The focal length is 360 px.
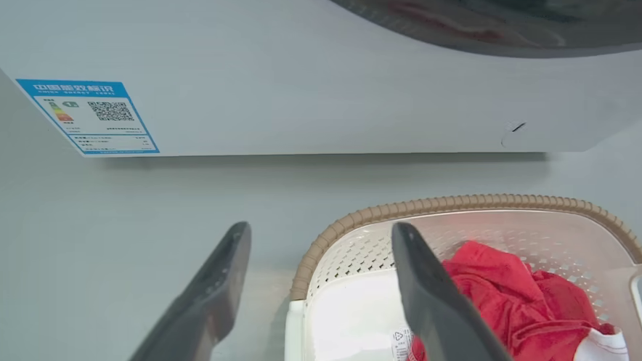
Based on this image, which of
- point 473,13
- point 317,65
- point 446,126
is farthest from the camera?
point 446,126

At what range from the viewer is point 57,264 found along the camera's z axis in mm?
301

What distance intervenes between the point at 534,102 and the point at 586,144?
134 millimetres

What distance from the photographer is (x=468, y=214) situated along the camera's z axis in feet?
0.956

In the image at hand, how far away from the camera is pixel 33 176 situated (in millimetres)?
327

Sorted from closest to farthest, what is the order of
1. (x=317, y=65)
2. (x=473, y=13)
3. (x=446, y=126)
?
(x=473, y=13) < (x=317, y=65) < (x=446, y=126)

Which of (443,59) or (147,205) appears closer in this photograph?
(443,59)

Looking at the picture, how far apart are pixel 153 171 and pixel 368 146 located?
217 millimetres

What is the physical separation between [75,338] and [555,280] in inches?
16.63

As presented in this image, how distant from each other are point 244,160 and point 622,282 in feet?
1.215

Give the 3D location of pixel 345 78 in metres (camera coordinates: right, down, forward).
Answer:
(0.018, -0.073, 0.266)

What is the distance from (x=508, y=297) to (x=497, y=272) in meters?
0.025

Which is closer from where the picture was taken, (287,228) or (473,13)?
(473,13)

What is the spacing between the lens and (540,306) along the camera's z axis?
280mm

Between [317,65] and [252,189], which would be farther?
[252,189]

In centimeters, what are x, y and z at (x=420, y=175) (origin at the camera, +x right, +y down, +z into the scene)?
(12.0, -0.6, 43.0)

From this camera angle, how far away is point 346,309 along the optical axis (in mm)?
320

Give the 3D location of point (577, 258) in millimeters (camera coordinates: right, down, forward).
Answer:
(232, 70, 308)

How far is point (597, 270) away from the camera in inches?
11.76

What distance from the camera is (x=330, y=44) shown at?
234 millimetres

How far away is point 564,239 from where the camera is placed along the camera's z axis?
30.7 centimetres

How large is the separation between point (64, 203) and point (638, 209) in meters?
0.717

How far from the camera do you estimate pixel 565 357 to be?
0.804ft
